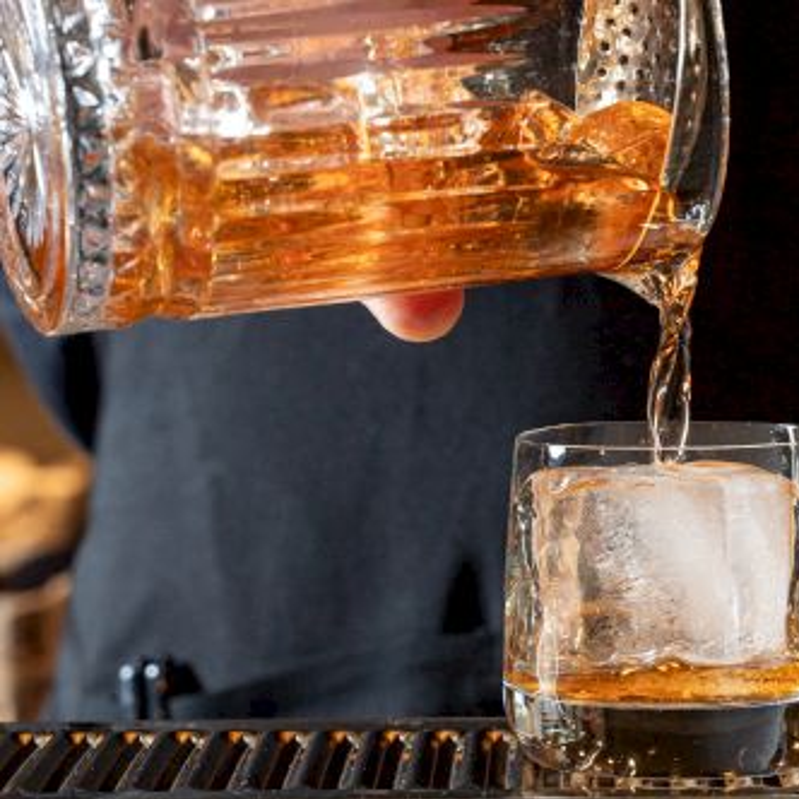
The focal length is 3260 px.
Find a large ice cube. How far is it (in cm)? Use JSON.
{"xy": [663, 564], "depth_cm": 78.8}
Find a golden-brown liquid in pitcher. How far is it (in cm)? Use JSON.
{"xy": [391, 205], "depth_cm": 77.0}
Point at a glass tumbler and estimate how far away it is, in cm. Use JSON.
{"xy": [679, 602], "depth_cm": 78.7}
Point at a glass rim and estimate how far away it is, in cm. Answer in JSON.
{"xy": [696, 441], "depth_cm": 84.5}
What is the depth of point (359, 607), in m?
1.096
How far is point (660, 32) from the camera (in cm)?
79.7
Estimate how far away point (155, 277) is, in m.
0.758
